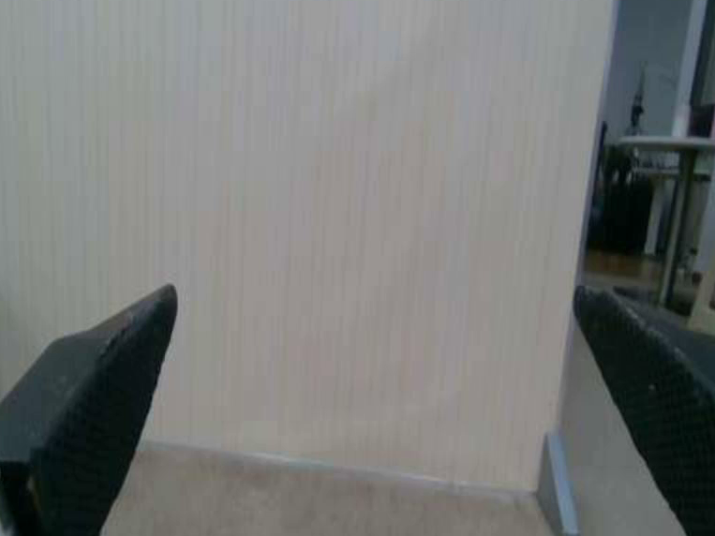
The range from the camera to the point at 497,160 is 0.807 m.
In this image, the depth of the point at 351,73 is roughly 0.794 m.
distance from the wall near 305,175 to the point at 165,232 is roughly 0.287 m
From the camera's viewpoint, the farther of the point at 118,527 and the point at 165,232 is the point at 165,232.
